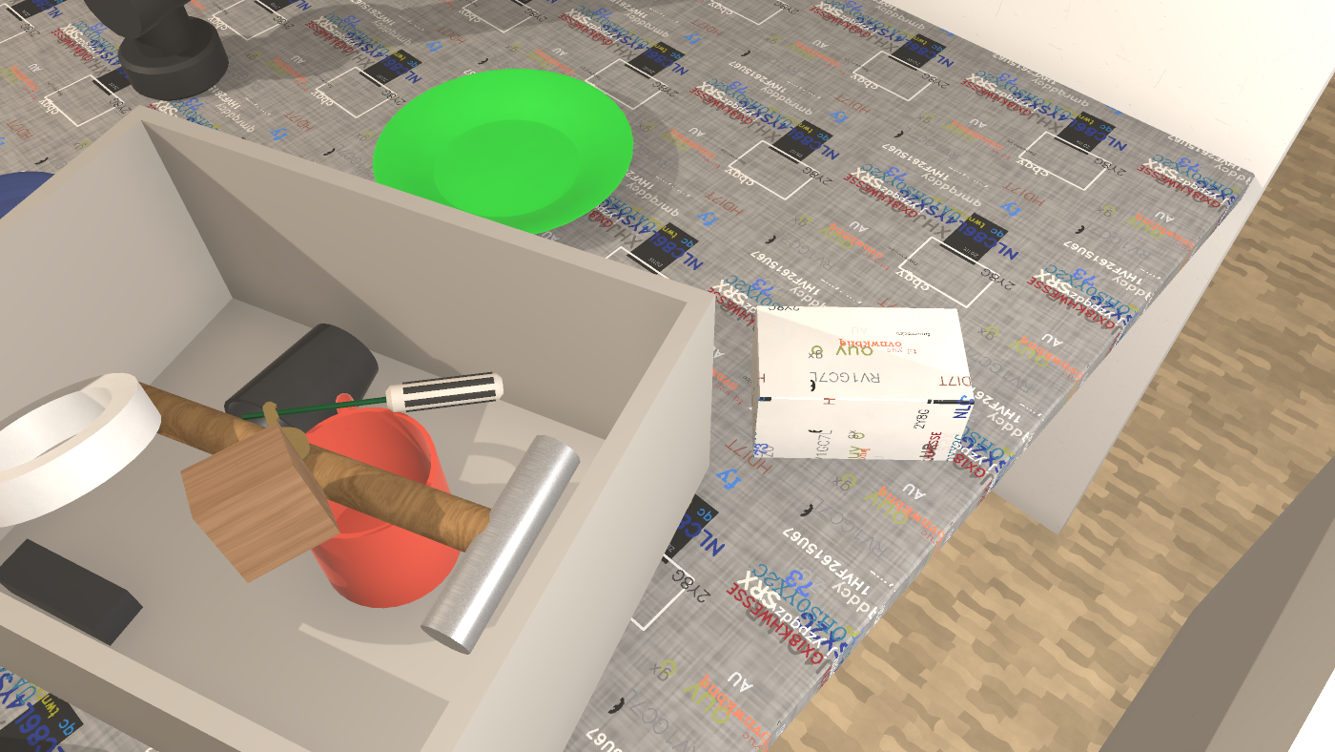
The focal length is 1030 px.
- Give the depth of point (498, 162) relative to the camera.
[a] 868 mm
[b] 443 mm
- a
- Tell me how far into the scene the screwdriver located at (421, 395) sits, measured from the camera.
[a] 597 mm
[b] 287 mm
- a
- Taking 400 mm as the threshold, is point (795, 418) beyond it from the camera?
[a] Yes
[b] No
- a
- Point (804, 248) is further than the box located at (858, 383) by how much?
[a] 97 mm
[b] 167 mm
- b
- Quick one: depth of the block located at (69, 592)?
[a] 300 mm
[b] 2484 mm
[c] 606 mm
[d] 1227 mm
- c
